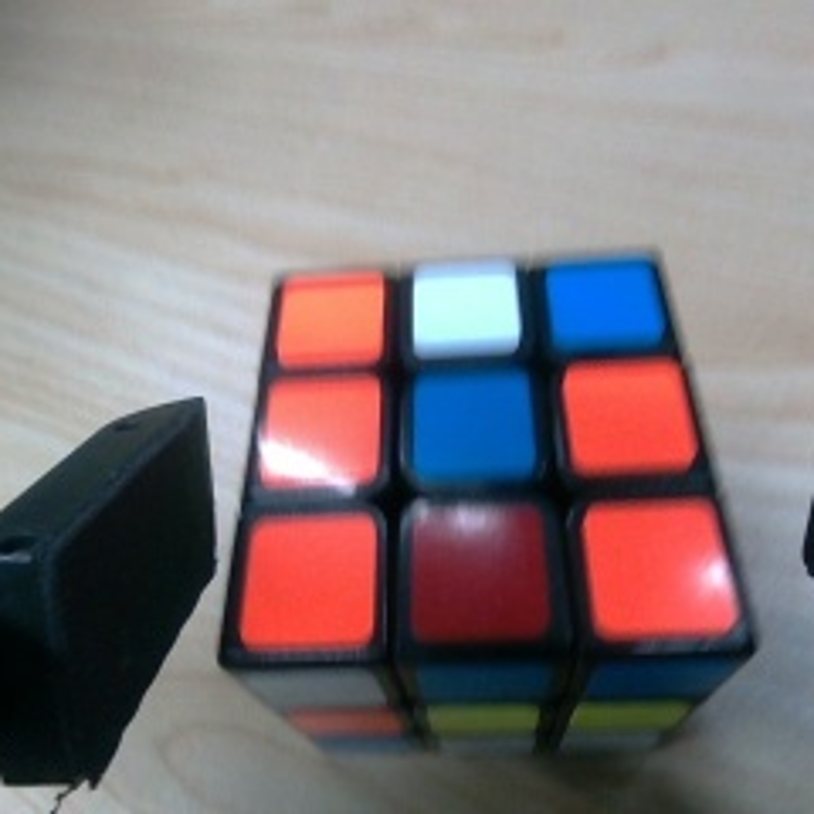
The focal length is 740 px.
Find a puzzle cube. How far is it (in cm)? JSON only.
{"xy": [486, 459], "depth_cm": 8.7}
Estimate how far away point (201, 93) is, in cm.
23.5
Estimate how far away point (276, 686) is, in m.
0.083
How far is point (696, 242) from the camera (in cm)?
18.2
